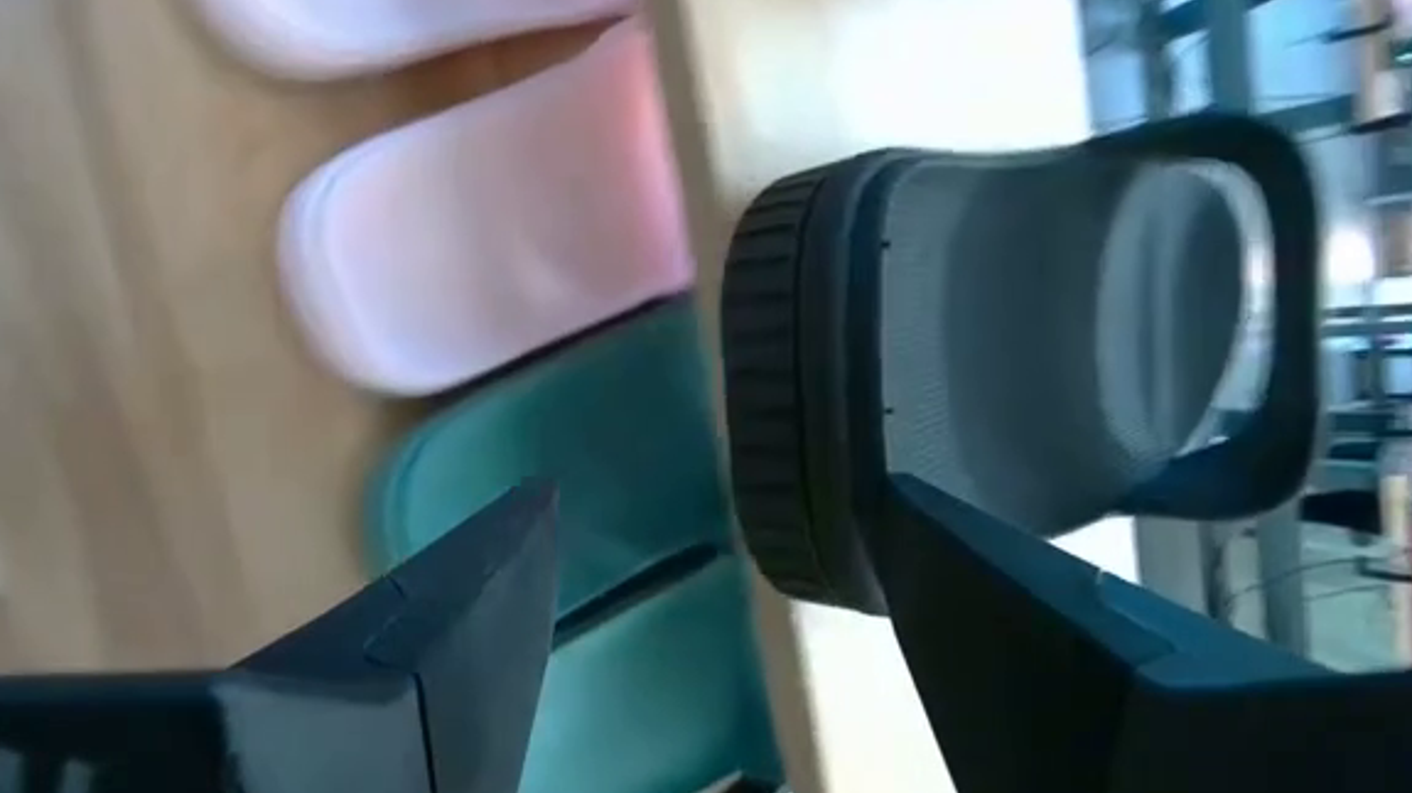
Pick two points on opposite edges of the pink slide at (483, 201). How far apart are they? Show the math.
Physical size ≈ 7.9 cm
Edges: (445, 112), (544, 344)
Size in pixels = √((544 - 445)² + (344 - 112)²) = 252 px
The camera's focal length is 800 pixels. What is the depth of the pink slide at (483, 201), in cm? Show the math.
Depth = focal length · physical size / size in pixels = 800 · 7.9 / 252 = 25.1 cm
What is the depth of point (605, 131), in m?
0.285
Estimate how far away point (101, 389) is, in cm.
20.4
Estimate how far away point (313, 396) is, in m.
0.240
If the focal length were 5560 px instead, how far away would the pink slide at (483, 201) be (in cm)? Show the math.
Depth = focal length · physical size / size in pixels = 5560 · 7.9 / 252 = 174.3 cm
